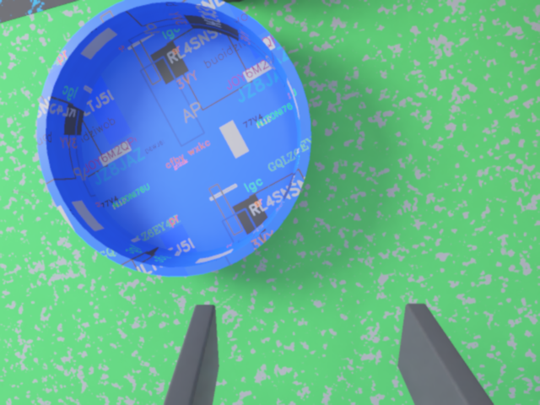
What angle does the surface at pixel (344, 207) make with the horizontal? 0 degrees
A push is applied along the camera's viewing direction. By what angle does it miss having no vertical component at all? 83 degrees
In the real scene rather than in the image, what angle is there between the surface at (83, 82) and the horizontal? 83 degrees
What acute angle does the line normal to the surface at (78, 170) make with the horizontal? 8 degrees
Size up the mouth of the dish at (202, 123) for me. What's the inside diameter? 3 inches
